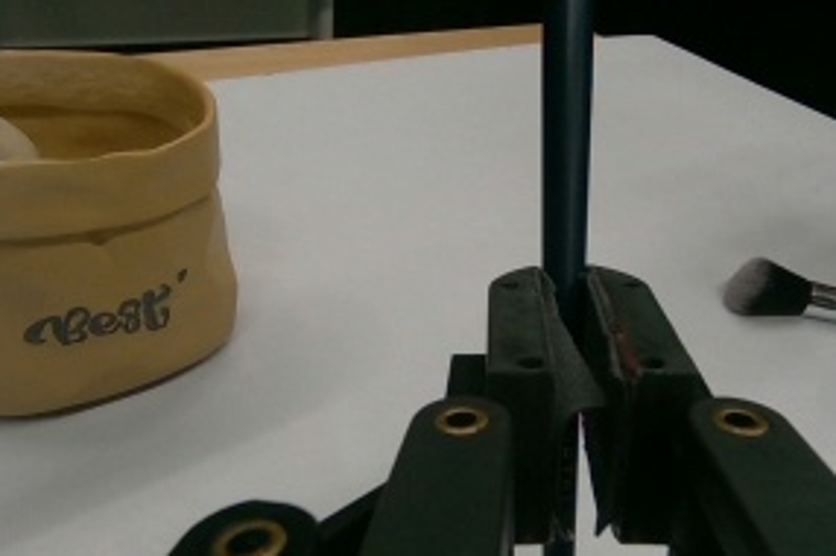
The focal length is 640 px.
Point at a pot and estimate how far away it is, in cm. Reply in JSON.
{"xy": [71, 235], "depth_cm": 14.8}
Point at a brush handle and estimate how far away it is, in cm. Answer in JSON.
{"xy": [565, 118], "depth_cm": 8.7}
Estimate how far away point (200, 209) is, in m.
0.172
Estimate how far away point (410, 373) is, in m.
0.215
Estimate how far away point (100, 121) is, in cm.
19.3
